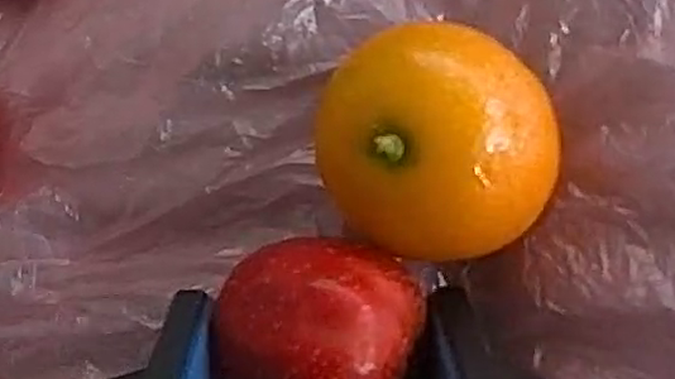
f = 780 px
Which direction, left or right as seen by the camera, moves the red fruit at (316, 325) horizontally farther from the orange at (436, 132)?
Left
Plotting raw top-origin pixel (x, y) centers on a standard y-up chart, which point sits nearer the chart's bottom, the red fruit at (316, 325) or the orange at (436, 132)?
The orange
